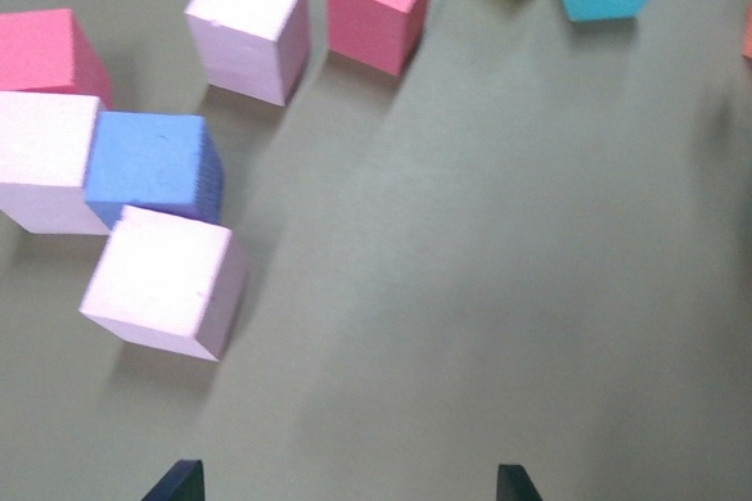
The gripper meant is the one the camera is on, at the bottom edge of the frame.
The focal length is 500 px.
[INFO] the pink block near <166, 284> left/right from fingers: 0.10 m left
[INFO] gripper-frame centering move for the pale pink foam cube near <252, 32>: 0.07 m left and 0.22 m up
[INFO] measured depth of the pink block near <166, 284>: 0.26 m
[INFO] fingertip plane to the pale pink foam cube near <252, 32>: 0.16 m
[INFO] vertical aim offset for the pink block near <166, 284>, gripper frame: 0.06 m up
